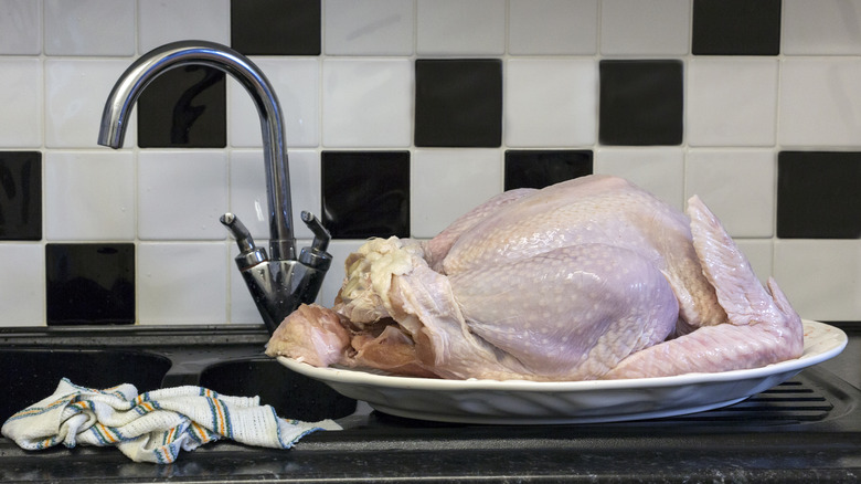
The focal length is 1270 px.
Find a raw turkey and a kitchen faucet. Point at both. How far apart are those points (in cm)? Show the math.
Raw turkey: at (554, 295), depth ~ 104.1 cm
Kitchen faucet: at (253, 262), depth ~ 129.9 cm
Gap in the image plane ~ 28.3 cm
Depth gap = 129.9 - 104.1 = 25.8 cm
Straight-line distance = sqrt(gap in the image plane**2 + depth gap**2) = sqrt(28.3**2 + 25.8**2) = 38.3 cm
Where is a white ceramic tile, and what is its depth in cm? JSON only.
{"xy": [732, 102], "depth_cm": 141.9}
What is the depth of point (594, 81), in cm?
141.0
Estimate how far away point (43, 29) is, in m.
1.379
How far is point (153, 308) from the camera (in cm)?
141.0
